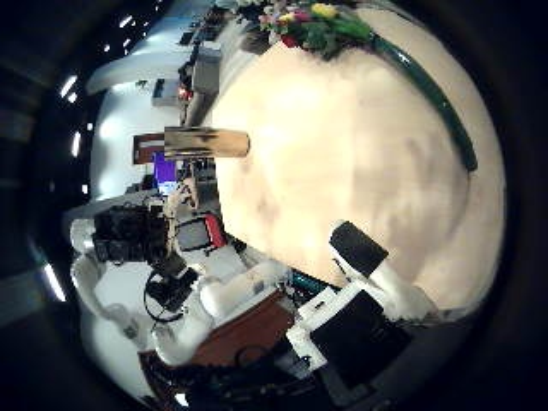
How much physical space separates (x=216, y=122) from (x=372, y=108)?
0.734 metres

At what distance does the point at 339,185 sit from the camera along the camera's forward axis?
24.7 cm

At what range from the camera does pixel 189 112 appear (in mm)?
2343

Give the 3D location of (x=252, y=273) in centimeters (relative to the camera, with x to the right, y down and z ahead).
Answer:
(-6.3, 24.8, 41.7)

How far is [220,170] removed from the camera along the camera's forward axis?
67.1cm

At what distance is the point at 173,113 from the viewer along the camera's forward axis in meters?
2.758

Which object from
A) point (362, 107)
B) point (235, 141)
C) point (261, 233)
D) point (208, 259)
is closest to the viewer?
point (362, 107)

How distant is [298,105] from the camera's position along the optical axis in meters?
0.271

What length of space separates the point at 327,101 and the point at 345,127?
7.2cm

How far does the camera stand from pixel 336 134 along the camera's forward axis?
22.8 cm

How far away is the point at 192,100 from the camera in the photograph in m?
2.032

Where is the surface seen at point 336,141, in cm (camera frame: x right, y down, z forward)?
(13.4, -12.5, 23.1)

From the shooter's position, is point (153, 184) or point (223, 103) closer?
point (223, 103)

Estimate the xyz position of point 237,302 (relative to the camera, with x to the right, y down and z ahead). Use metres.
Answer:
(-0.104, 0.310, 0.333)

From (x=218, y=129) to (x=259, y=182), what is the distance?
0.225 metres

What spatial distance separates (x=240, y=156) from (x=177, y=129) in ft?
0.785

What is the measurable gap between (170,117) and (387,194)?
473.1 centimetres

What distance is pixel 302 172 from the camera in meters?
0.308

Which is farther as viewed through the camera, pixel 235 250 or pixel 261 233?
pixel 235 250

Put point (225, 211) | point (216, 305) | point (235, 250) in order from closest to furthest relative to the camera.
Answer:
point (216, 305) → point (225, 211) → point (235, 250)

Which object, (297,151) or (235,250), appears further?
(235,250)

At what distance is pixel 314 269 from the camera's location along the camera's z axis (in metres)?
0.330

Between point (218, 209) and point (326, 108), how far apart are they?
256.6 cm
